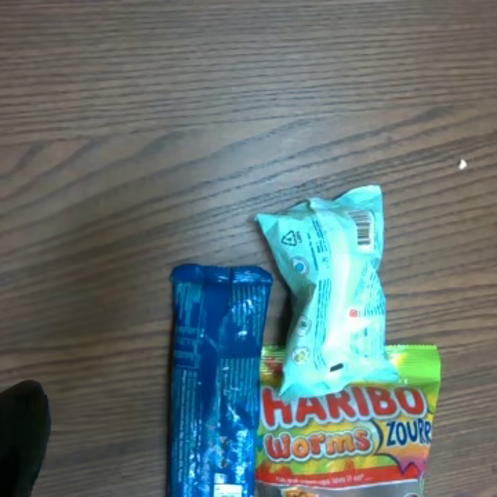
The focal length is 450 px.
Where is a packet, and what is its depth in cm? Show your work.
Position in the image: (323, 235)
Endpoints: (318, 199), (343, 387)
Size in the image = √((343 − 318)² + (387 − 199)²) = 190 px
Physical size ≈ 12.0 cm
Distance from the camera = focal length × physical size / size in the image = 450 × 12.0 / 190 = 28.4 cm
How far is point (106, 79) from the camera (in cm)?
27.6
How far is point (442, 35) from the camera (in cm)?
31.2
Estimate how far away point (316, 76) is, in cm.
29.8
